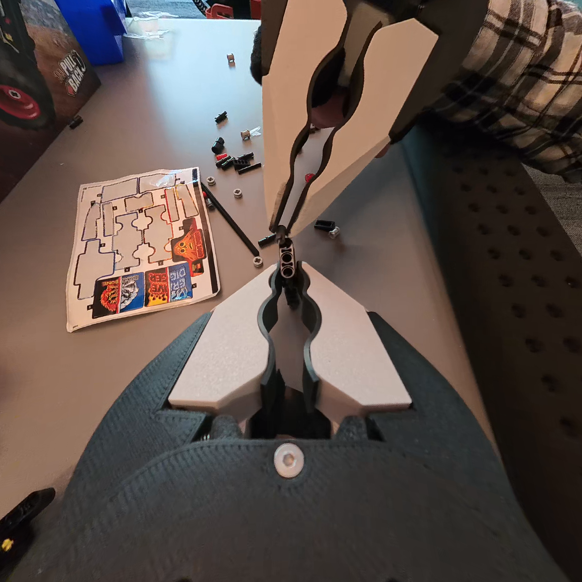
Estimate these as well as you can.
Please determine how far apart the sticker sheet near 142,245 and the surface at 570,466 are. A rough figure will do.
~30 centimetres
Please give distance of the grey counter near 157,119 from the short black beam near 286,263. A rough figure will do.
Just about 26 centimetres.
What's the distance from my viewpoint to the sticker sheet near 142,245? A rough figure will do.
Close to 20 centimetres.
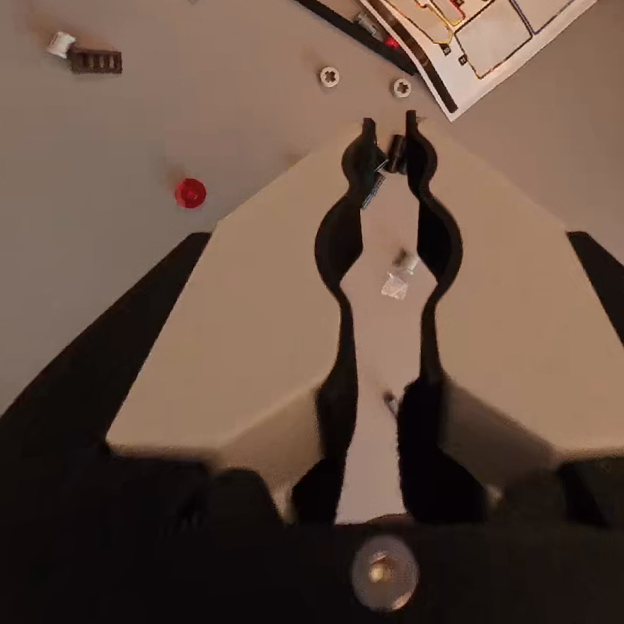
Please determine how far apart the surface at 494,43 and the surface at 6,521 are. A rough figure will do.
~23 centimetres
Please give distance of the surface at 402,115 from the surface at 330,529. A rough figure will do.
Just about 19 centimetres.
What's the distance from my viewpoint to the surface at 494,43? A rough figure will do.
Close to 22 centimetres.
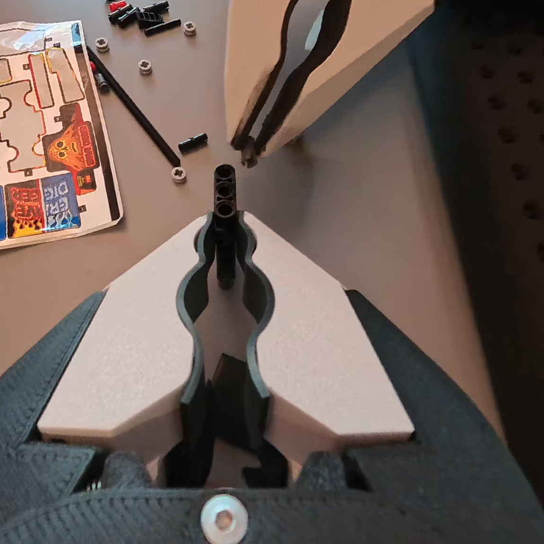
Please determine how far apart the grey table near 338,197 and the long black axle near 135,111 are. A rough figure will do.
~12 centimetres
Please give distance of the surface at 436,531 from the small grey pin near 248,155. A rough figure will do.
Just about 10 centimetres.
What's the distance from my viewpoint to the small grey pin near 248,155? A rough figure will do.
Close to 12 centimetres.
